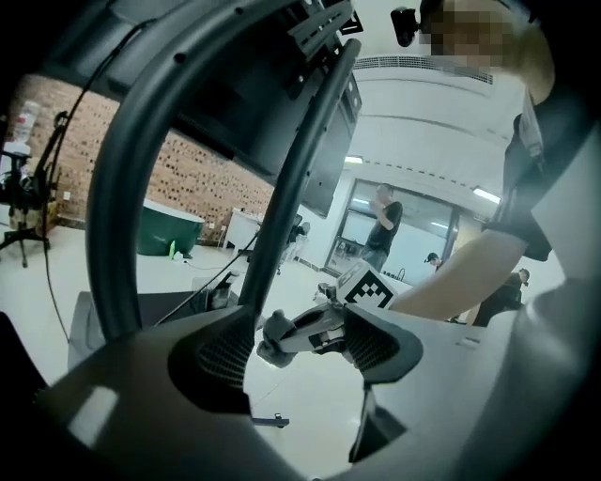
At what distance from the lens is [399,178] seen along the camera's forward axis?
9.250ft

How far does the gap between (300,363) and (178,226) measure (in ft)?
6.540

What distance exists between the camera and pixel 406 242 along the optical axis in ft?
9.467

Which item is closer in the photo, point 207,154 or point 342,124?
point 342,124

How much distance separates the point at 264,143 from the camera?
250 mm

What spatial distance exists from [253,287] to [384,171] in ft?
12.673

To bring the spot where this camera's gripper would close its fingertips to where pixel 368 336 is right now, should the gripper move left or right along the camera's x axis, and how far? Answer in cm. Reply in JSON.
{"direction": "right", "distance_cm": 2.8}

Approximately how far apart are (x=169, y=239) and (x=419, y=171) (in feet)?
15.198

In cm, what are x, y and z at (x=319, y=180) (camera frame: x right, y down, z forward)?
(7.0, -19.8, 46.6)

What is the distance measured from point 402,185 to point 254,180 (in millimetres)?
3468

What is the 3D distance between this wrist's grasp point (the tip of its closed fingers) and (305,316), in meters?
0.133

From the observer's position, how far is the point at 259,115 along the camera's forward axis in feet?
0.705

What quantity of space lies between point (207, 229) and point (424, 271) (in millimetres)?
4678

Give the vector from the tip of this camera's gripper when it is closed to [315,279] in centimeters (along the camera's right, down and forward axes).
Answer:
(32.3, 83.1, 282.4)

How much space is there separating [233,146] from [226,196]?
2.669 metres

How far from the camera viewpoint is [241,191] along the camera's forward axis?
105.92 inches

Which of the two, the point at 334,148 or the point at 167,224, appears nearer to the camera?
the point at 334,148

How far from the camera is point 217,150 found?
217mm

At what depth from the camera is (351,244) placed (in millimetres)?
3521

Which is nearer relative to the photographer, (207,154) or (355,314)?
(355,314)

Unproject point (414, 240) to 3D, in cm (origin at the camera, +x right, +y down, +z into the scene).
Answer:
(270.2, 4.8, 279.8)

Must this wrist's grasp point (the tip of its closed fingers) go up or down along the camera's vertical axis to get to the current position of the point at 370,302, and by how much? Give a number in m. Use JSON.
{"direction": "down", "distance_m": 0.024}

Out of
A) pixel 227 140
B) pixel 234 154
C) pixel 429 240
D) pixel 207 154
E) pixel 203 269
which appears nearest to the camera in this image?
pixel 227 140

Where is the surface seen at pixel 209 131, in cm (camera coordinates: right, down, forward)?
(-13.8, -16.5, 16.6)

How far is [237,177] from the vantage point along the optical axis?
2.499 meters

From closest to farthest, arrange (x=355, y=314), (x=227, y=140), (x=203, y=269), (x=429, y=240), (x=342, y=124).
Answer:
(x=355, y=314), (x=227, y=140), (x=342, y=124), (x=203, y=269), (x=429, y=240)

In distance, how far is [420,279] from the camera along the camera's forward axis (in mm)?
2611
